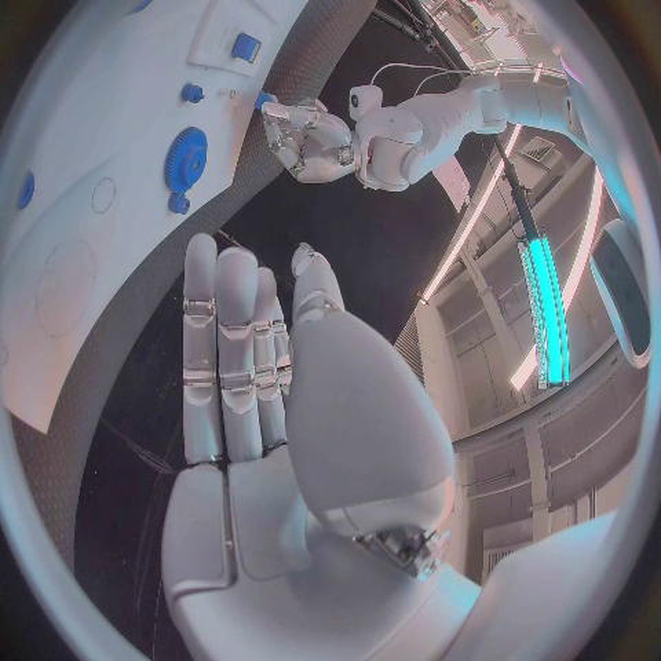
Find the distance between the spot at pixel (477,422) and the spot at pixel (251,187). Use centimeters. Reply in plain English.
The spot at pixel (477,422) and the spot at pixel (251,187) are 314.7cm apart.
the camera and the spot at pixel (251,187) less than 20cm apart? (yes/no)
No.
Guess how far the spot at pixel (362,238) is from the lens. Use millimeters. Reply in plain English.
The spot at pixel (362,238) sits 1000mm from the camera.
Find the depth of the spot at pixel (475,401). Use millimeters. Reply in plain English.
The estimated depth of the spot at pixel (475,401) from the camera is 2095mm.
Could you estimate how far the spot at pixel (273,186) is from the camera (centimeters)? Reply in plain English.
The estimated depth of the spot at pixel (273,186) from the camera is 83.6cm.
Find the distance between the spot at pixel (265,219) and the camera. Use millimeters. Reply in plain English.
The estimated depth of the spot at pixel (265,219) from the camera is 905mm.
